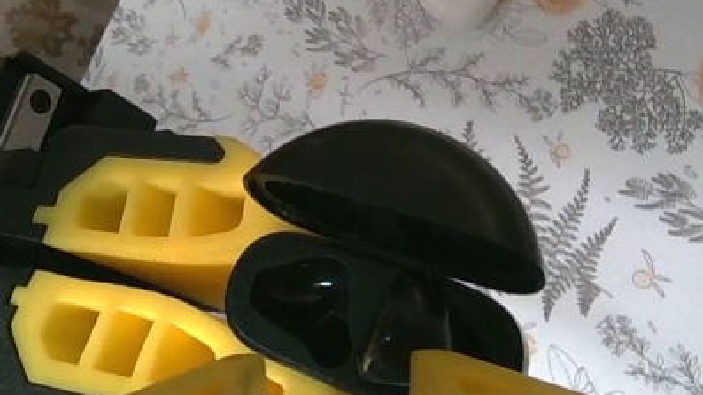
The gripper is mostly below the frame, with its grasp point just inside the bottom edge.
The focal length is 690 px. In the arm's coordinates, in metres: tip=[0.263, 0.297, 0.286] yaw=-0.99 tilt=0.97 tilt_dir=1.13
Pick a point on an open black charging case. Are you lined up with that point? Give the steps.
Open black charging case: pixel (330, 307)
Where the gripper would land if it went straight down: (387, 381)
Offset right in the picture ≈ -0.011 m
Offset up in the picture ≈ 0.012 m
Picture right, in the arm's axes = (cos(yaw), sin(yaw)) = (cos(-0.99), sin(-0.99)) = (0.549, -0.836)
Picture up, in the arm's axes = (-sin(yaw), cos(yaw)) = (0.836, 0.549)
Move = offset right × picture right + offset up × picture up = -0.011 × (0.549, -0.836) + 0.012 × (0.836, 0.549) = (0.004, 0.016) m
New position = tip + move = (0.263, 0.297) + (0.004, 0.016) = (0.267, 0.313) m
Length of the move = √(0.004² + 0.016²) = 0.016 m
Lined up (within 0.02 m)? 0.016 < 0.02, so yes
